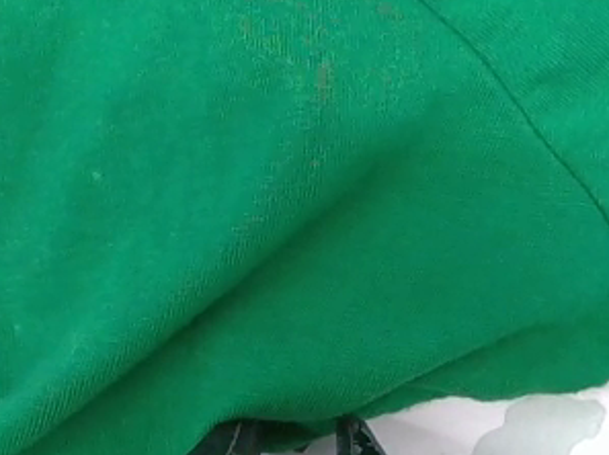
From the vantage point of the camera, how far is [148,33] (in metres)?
0.146

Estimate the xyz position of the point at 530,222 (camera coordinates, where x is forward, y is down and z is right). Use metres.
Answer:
(0.141, -0.001, 0.040)

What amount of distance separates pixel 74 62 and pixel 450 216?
2.91 inches

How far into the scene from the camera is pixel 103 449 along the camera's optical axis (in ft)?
0.511

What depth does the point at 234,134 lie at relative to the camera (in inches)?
5.65

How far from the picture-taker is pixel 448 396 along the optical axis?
15.0cm

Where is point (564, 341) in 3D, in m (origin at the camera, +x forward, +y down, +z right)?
(0.143, 0.021, 0.048)

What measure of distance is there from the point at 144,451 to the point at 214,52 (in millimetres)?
77

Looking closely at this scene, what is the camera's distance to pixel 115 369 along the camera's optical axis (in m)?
0.147

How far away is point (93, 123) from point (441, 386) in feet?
0.264

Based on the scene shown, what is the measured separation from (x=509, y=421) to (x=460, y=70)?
0.216ft

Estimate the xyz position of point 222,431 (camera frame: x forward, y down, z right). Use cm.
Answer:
(13.5, 3.5, -1.4)

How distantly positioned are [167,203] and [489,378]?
2.66 inches

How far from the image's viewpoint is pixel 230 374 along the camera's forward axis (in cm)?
15.1

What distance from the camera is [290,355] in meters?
0.148

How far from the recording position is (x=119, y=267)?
5.90 inches

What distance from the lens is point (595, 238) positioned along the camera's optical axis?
140 millimetres
